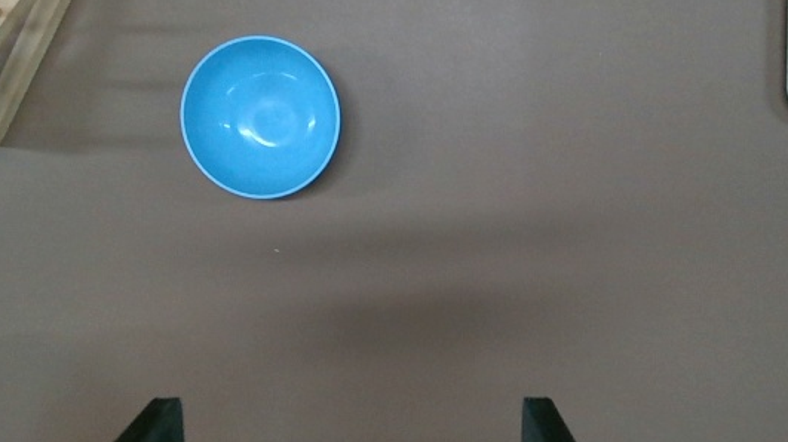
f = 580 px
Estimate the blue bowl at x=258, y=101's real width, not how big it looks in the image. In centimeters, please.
13.3
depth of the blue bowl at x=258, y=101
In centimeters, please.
51.6
